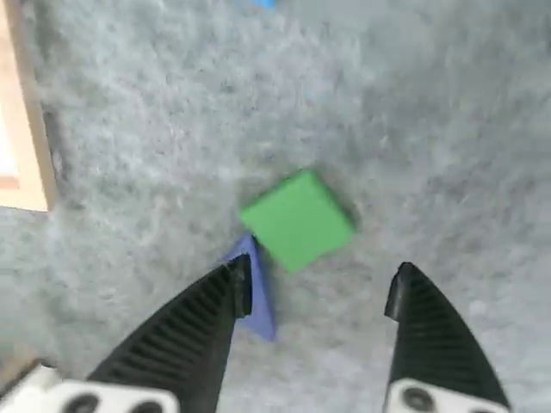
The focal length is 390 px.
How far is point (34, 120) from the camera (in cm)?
15.0
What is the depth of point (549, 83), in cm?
13.3
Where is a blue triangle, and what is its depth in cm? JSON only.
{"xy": [259, 322], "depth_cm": 19.1}
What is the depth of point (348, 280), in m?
0.183
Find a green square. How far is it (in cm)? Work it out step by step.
Pixel: (299, 223)
Edges: (264, 246), (333, 199)
Apparent size = sqrt((333 - 264)**2 + (246 - 199)**2) = 83 px
Real size ~ 3.6 cm
Depth = focal length * real size / apparent size = 390 * 3.6 / 83 = 16.9 cm
